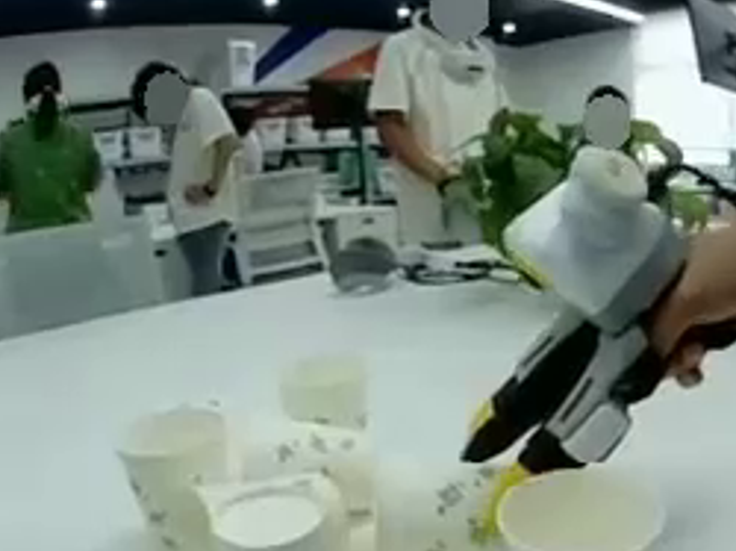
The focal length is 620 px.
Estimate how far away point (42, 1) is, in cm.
395.5
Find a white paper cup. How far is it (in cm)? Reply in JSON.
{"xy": [322, 387], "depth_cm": 43.4}
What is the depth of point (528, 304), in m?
0.99
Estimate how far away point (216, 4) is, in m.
5.12
